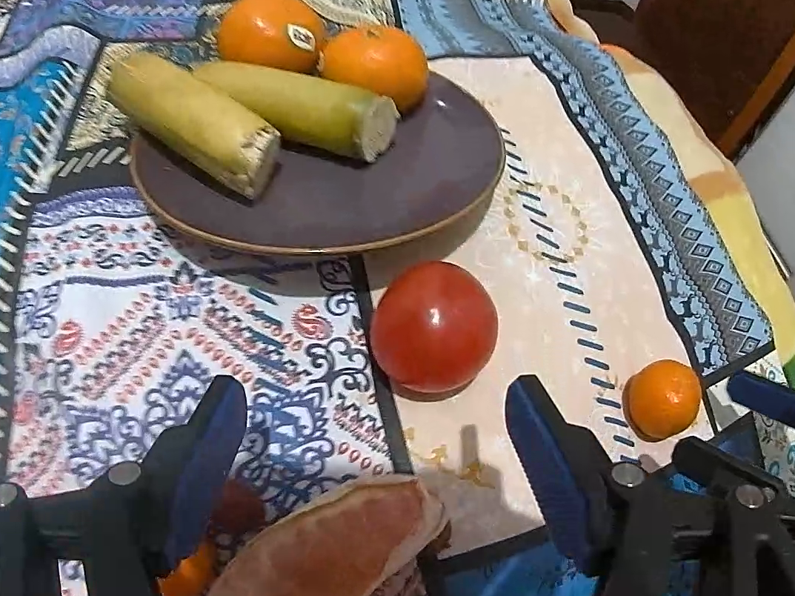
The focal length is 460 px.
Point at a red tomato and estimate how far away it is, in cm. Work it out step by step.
Position in the image: (433, 333)
Endpoints: (391, 379), (476, 279)
Size in the image = √((476 − 391)² + (379 − 279)²) = 131 px
Actual size ≈ 4.7 cm
Distance = focal length × actual size / size in the image = 460 × 4.7 / 131 = 16.5 cm
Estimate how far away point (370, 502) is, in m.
0.128
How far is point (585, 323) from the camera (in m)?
0.205
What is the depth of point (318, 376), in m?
0.175
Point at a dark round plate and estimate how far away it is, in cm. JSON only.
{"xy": [441, 166], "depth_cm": 23.3}
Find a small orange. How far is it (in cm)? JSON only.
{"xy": [378, 58], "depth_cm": 23.2}
